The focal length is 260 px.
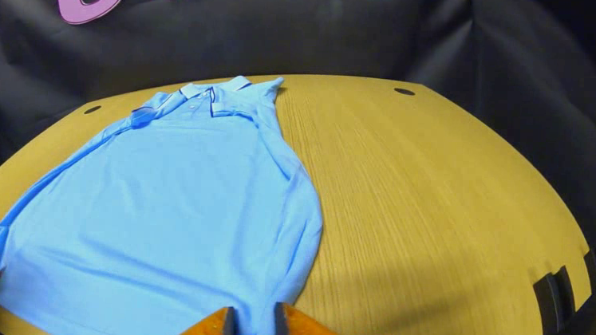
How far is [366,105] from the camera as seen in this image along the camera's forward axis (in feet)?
1.528

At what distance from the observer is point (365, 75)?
2.341 feet

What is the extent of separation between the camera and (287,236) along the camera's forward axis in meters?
0.186

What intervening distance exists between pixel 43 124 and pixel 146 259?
857mm

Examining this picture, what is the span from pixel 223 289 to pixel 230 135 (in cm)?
24.7

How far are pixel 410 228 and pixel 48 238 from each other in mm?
368

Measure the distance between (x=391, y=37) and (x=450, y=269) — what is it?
0.732 m

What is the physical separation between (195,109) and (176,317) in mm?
405

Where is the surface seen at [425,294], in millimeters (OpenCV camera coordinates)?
(98, 96, 145)

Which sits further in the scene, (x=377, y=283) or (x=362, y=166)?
(x=362, y=166)

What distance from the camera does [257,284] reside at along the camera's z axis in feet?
0.505

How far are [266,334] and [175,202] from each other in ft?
0.547

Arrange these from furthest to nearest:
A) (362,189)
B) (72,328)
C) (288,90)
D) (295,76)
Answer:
(295,76) → (288,90) → (362,189) → (72,328)

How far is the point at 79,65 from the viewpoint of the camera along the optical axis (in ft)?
1.624

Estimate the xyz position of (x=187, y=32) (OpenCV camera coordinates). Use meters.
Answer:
(-0.274, -0.441, 0.562)

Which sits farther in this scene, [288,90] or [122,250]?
[288,90]

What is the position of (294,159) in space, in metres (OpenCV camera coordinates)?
(-0.003, -0.009, 0.273)

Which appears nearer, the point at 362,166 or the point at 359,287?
the point at 359,287

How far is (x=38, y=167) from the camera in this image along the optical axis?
28.3 cm

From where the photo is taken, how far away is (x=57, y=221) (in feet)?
0.609

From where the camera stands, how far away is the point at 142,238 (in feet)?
0.593

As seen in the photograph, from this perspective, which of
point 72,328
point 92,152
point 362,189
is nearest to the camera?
point 72,328

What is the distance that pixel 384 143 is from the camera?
0.333m
